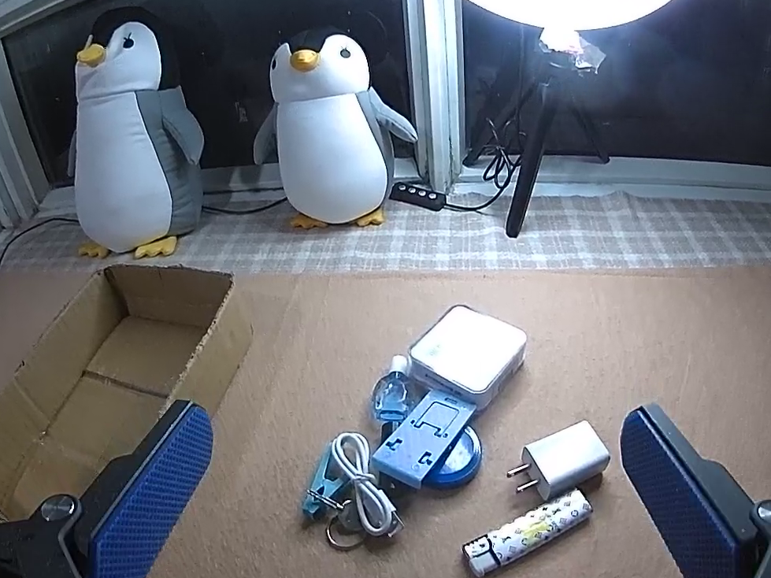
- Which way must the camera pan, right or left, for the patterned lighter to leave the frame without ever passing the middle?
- Left
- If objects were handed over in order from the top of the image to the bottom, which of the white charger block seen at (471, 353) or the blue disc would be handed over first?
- The white charger block
